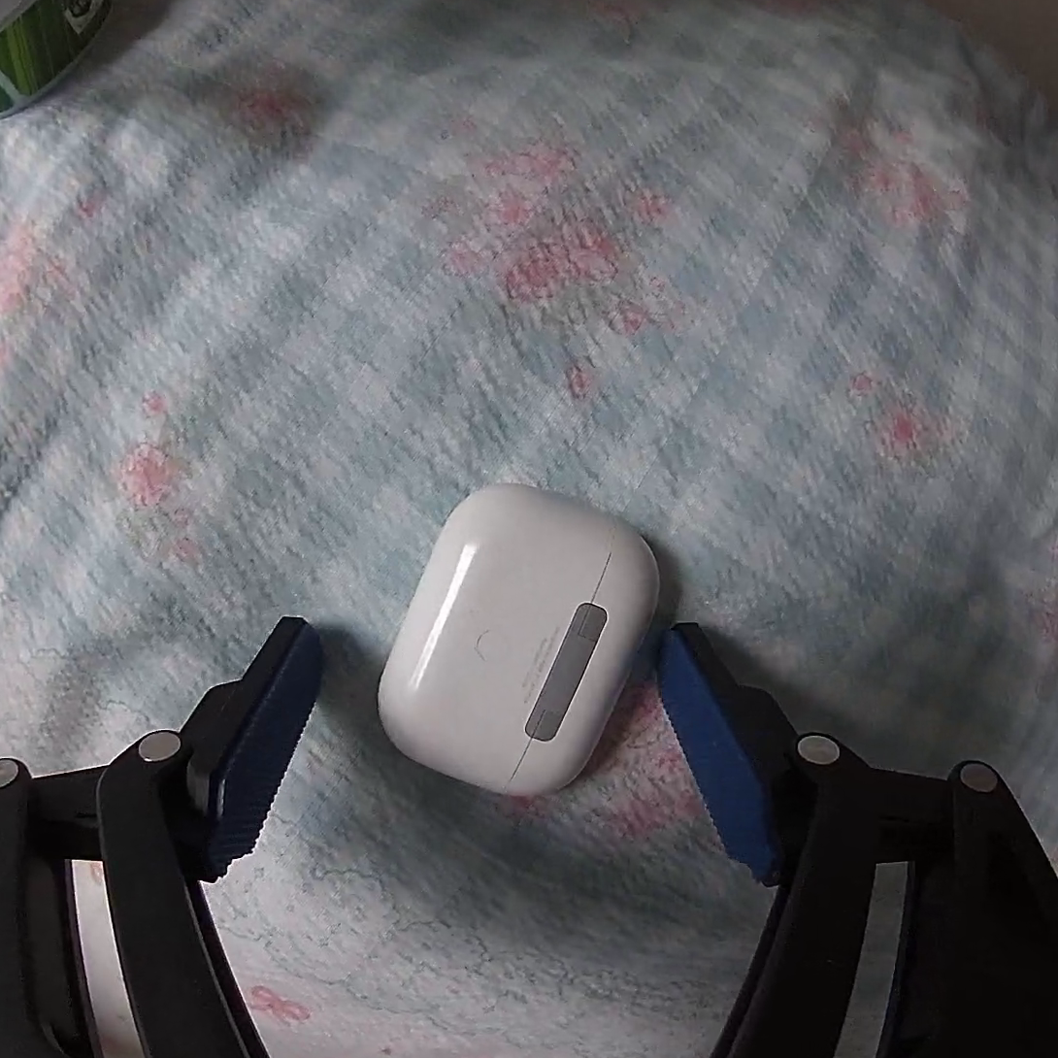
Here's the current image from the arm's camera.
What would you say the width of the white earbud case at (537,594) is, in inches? 1.6
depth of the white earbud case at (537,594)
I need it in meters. 0.102
